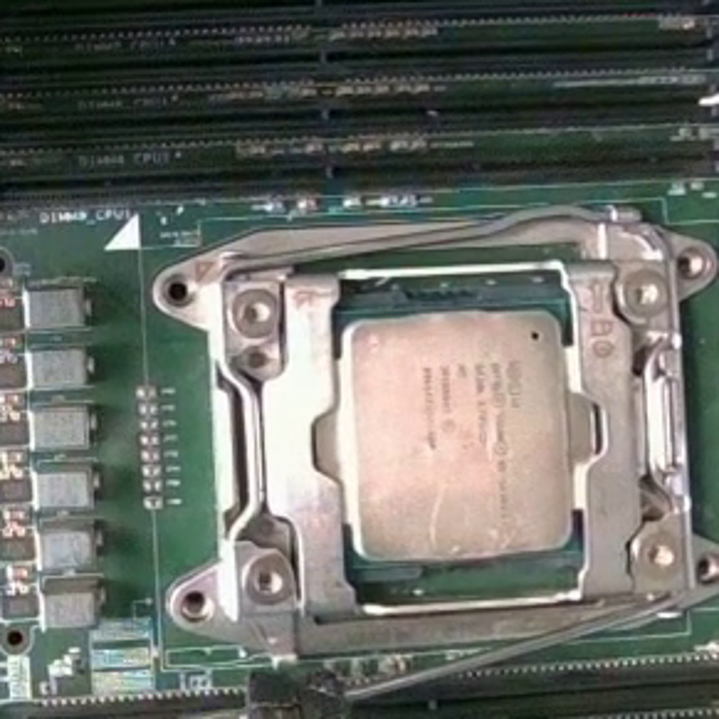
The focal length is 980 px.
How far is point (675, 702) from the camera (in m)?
0.172
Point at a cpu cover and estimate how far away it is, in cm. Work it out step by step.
Location: (616, 445)
Endpoints: (216, 451), (681, 416)
Apparent span = sqrt((681 - 216)**2 + (451 - 416)**2) = 466 px
Actual span ~ 8.2 cm
Distance from the camera = focal length * actual span / apparent span = 980 * 8.2 / 466 = 17.2 cm
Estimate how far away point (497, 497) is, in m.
0.169
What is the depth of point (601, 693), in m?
0.173
